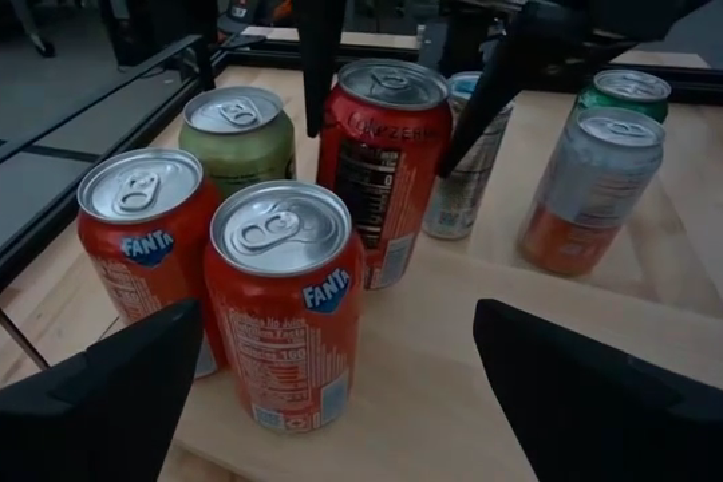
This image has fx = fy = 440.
How far am I from the green can located at 237,134, measured at the fingertips, in inches? -> 5.7 inches
The red Coke Zero can located at 388,161 is to the right of the end effector, true? -> yes
By how much should the gripper move forward to bring its tips level with the red Coke Zero can located at 388,161, in inches? -> 4.5 inches
